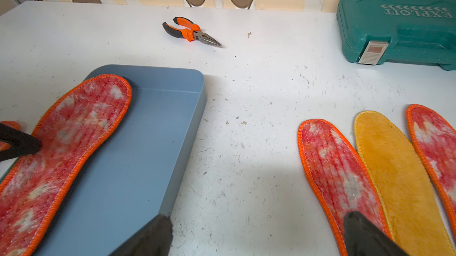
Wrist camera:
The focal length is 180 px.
Seen from the camera, does reaching the red-speckled insole @ (82, 118) from its left put the hand between the yellow insole @ (399, 176) and the red-speckled insole @ (82, 118)?
Answer: no
If your eyes travel up the frame, which of the red-speckled insole @ (82, 118) or the yellow insole @ (399, 176) is the final one they meet?
Answer: the red-speckled insole
Which way do you tap the red-speckled insole @ (82, 118), left or right in this view, to close the gap between it and the yellow insole @ (399, 176)?
Answer: right
